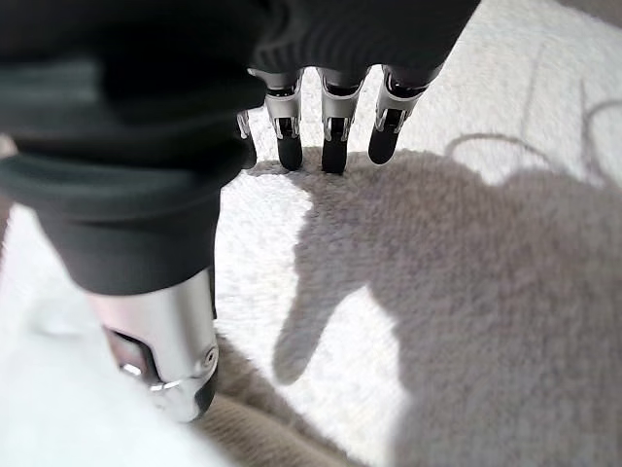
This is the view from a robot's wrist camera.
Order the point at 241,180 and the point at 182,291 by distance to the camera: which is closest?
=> the point at 182,291
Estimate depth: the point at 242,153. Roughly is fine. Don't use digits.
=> sixty-two millimetres
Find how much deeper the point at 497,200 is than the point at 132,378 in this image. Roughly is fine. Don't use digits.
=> seventy millimetres
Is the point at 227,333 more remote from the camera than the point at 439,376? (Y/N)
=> Y
